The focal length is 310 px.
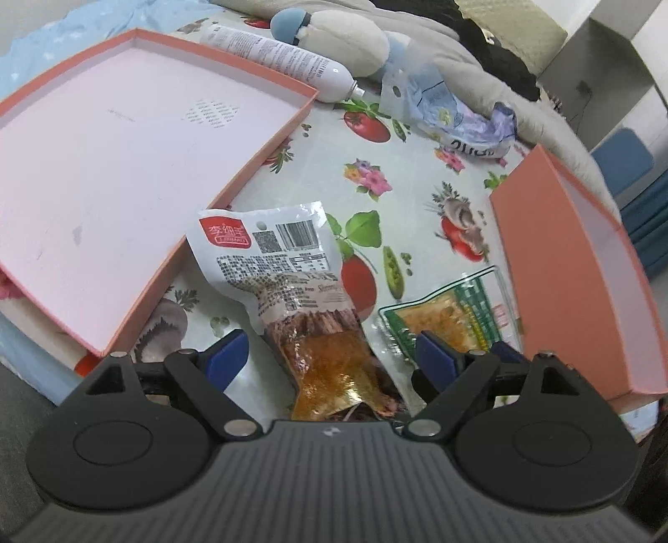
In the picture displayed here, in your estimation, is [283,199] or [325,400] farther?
[283,199]

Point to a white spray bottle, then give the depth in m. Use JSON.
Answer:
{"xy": [284, 58], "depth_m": 0.328}

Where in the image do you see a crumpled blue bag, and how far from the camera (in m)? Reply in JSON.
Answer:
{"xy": [451, 112], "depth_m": 0.470}

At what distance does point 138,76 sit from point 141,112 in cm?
9.3

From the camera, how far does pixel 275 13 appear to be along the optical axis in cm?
47.0

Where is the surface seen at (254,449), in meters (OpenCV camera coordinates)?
(-0.016, 0.037, 0.052)

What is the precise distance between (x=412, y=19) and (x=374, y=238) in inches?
25.86

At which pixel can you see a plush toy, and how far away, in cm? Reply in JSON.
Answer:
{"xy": [346, 33], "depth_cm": 34.2}

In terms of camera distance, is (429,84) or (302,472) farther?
(429,84)

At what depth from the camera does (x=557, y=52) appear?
4.157 feet

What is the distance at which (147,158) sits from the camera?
0.758 feet

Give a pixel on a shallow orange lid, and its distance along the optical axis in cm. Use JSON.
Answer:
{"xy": [125, 166], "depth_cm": 21.8}

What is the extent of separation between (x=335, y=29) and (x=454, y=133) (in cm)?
24.4

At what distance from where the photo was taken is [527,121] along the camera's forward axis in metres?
0.617

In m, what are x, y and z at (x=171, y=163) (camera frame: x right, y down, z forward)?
(-0.144, -0.087, 0.239)

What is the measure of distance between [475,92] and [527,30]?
4.955ft

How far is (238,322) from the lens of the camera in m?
0.196

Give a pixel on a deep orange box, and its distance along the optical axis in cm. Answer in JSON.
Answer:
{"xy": [585, 272], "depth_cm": 23.6}

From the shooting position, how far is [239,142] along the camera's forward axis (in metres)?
0.283

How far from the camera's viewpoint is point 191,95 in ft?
0.976

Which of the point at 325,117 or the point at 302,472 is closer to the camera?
the point at 302,472

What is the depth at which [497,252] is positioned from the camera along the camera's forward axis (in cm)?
36.3
